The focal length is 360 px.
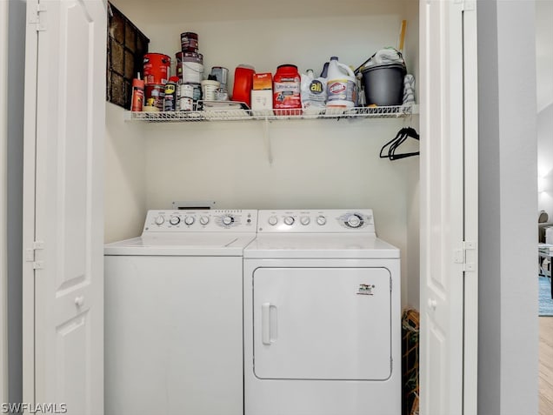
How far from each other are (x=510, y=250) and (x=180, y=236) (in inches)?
67.1

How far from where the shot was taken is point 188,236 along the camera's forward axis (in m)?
2.16

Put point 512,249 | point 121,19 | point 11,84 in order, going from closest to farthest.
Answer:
point 512,249 → point 11,84 → point 121,19

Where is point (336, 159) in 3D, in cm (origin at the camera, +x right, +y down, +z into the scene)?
(40, -32, 240)

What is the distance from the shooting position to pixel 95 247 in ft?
4.87

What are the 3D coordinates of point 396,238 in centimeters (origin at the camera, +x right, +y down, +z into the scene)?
(79, 21, 236)

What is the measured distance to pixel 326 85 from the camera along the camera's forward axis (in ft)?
6.99

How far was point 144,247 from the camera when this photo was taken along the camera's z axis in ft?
5.59

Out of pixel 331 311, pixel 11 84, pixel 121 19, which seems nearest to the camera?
pixel 11 84

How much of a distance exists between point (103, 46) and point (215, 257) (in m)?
1.04

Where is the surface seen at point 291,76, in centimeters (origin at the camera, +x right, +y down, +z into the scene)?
(9, -78, 213)

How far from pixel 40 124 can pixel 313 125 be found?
162cm

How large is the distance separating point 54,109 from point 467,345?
59.0 inches

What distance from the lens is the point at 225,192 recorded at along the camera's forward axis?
2.46 m

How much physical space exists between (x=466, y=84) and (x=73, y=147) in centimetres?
133

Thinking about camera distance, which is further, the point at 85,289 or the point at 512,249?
the point at 85,289

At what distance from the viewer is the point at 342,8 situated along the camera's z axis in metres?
2.39

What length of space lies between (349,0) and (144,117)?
5.04 feet

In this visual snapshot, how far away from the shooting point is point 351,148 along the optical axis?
239cm

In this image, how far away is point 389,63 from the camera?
205 centimetres

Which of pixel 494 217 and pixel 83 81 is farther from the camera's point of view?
pixel 83 81

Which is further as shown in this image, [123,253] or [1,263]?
[123,253]

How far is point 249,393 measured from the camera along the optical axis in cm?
164
